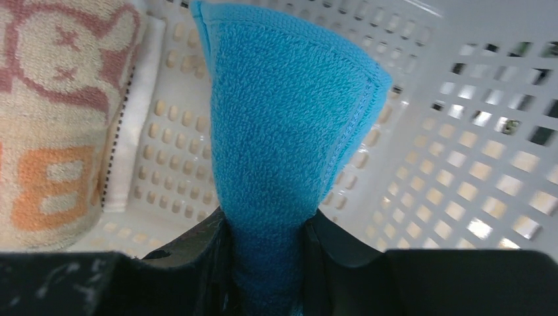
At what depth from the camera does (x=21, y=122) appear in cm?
12.3

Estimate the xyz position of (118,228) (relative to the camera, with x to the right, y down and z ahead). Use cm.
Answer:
(-11.5, 4.9, 20.2)

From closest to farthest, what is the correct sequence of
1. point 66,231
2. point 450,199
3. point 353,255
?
point 353,255 → point 450,199 → point 66,231

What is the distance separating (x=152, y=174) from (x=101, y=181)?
0.100 feet

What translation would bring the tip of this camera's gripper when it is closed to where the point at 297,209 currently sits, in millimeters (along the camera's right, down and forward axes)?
(10, -3, -48)

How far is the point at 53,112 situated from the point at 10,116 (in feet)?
0.05

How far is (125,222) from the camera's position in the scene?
0.658ft

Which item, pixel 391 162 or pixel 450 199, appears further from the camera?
pixel 391 162

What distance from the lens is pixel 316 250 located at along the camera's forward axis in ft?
0.28

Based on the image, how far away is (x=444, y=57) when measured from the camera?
0.15 metres

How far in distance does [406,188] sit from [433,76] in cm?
6.4

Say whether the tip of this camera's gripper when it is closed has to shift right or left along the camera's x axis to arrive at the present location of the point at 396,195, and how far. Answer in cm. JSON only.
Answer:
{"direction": "right", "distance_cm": 7.2}

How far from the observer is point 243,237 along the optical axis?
0.335 ft

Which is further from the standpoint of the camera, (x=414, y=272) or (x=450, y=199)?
(x=450, y=199)

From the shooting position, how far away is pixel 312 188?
10.2 cm

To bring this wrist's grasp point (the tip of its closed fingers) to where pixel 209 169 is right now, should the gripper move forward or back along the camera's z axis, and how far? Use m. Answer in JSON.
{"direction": "forward", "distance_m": 0.039}

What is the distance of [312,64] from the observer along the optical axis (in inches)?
3.63

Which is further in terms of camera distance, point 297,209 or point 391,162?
point 391,162

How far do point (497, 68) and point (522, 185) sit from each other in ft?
0.18

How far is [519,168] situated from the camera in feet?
0.35

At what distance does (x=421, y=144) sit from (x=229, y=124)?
4.61 inches

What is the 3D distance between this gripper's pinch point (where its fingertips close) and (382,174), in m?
0.08

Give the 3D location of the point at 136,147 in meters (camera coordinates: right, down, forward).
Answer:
(-0.092, -0.008, 0.181)

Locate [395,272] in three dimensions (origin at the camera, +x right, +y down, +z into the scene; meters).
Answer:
(0.016, 0.016, 0.040)

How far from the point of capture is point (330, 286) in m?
0.07

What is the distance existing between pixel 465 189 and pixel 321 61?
3.46 inches

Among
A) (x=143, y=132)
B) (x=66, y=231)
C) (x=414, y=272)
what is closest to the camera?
(x=414, y=272)
